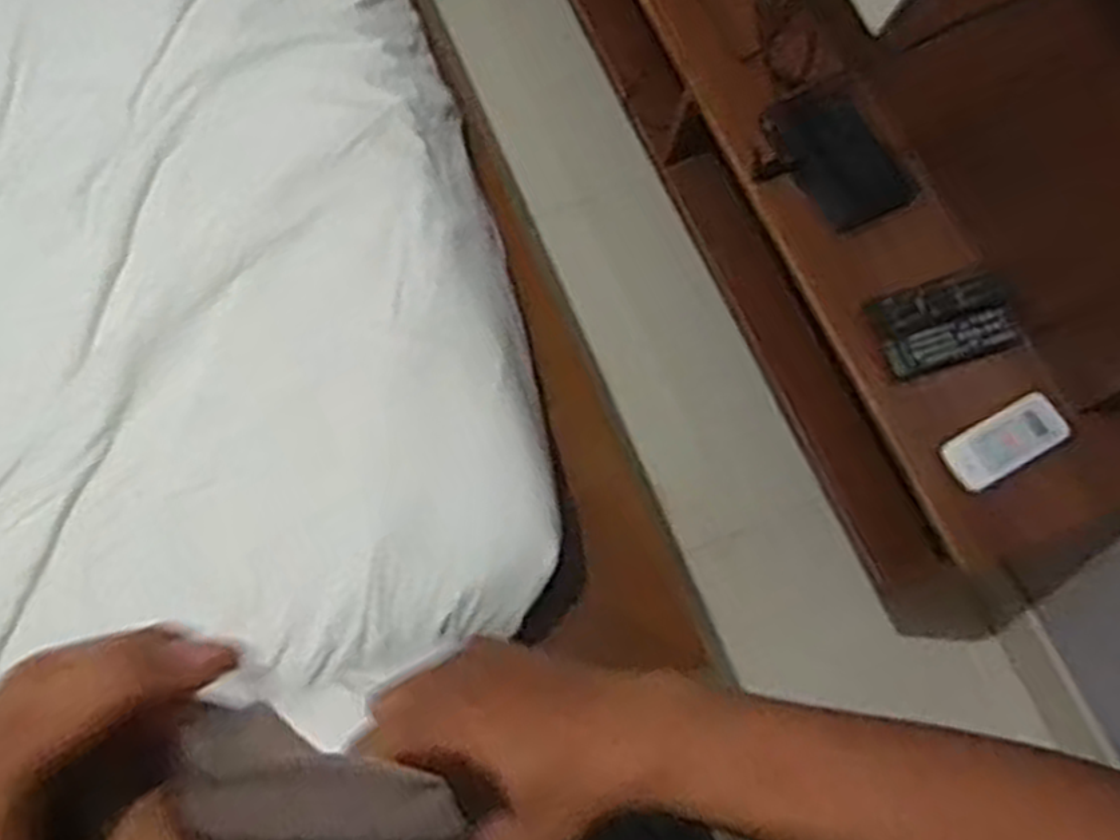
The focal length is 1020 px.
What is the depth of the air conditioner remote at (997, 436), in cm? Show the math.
Edge pixels: (950, 474), (1059, 409)
True span ≈ 13.8 cm
Span in the image = √((1059 − 950)² + (474 − 409)²) = 127 px
Distance from the camera = focal length × true span / span in the image = 1020 × 13.8 / 127 = 110.8 cm
